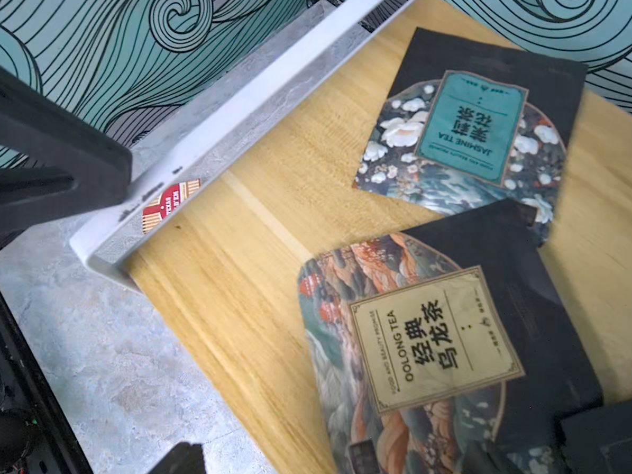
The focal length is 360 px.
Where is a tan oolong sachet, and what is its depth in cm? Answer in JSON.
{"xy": [431, 351], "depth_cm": 12.9}
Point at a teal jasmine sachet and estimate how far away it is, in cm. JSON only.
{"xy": [469, 125], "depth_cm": 15.7}
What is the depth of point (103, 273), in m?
0.141
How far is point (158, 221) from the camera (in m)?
0.153
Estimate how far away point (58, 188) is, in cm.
11.9
